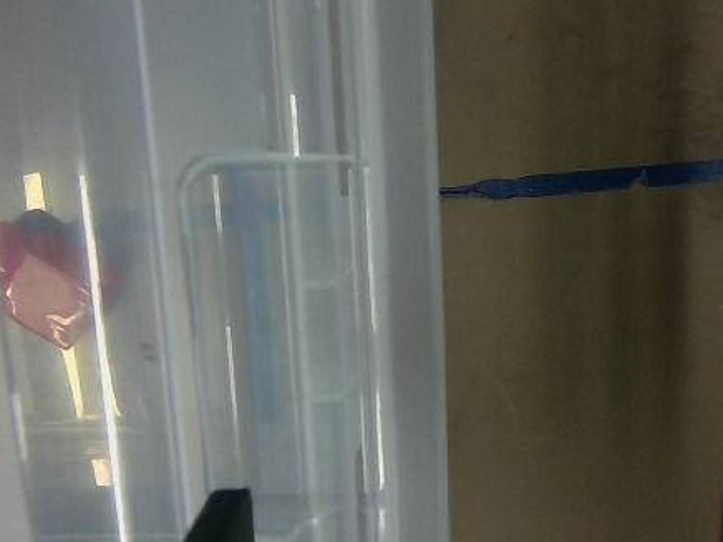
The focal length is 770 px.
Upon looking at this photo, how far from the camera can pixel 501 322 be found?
357mm

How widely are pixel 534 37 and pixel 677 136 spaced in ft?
0.257

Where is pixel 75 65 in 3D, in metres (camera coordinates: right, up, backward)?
(-0.118, 0.085, -0.324)

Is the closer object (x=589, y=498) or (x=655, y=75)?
(x=655, y=75)

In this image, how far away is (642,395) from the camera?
36.1 cm

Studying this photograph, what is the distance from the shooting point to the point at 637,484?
1.222 ft

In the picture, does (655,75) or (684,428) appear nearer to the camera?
(655,75)

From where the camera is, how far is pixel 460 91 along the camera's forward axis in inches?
13.08

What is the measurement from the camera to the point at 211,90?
0.322m

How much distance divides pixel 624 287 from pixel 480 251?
0.229ft

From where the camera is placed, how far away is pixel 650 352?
35.5 cm

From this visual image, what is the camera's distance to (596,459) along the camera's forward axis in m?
0.371

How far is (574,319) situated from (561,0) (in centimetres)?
14.5

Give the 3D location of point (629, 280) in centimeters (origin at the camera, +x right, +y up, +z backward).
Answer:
(12.4, -0.5, -34.8)

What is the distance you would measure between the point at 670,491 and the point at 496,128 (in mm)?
199

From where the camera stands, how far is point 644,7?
1.040 feet

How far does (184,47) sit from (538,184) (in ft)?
0.536

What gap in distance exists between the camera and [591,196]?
1.113 feet

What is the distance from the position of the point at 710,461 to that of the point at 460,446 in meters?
0.123

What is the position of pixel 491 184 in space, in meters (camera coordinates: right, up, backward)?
(0.059, 0.039, -0.342)
